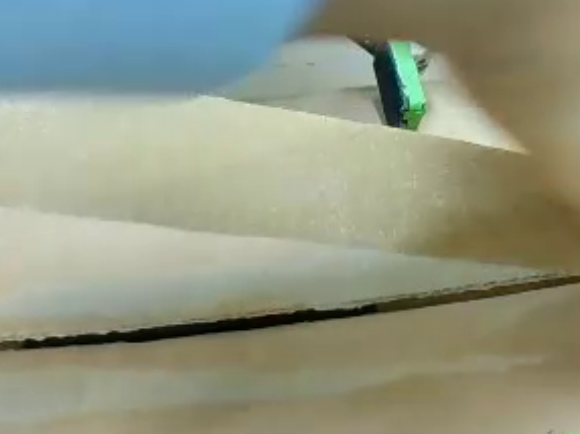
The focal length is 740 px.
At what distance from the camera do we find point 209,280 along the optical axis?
14.45 inches

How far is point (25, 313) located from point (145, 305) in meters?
0.06

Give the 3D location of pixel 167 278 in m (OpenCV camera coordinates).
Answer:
(-0.062, 0.031, 0.367)

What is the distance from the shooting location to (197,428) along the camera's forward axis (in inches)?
11.50

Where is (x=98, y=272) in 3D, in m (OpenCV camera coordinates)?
(-0.099, 0.028, 0.371)

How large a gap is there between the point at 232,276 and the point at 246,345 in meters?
0.05

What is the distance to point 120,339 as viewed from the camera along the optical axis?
13.13 inches

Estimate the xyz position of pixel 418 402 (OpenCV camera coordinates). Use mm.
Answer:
(55, 78, 303)

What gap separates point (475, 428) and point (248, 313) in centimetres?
12.0

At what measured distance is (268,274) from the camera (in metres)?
0.37

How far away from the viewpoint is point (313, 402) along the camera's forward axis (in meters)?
0.30

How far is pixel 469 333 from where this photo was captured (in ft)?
1.10

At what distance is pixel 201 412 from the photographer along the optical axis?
0.983 feet

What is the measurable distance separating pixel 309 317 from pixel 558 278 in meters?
0.14

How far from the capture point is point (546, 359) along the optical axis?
32.1 centimetres

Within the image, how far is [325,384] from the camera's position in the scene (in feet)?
1.02

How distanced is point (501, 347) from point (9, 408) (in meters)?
0.23

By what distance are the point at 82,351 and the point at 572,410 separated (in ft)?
0.73
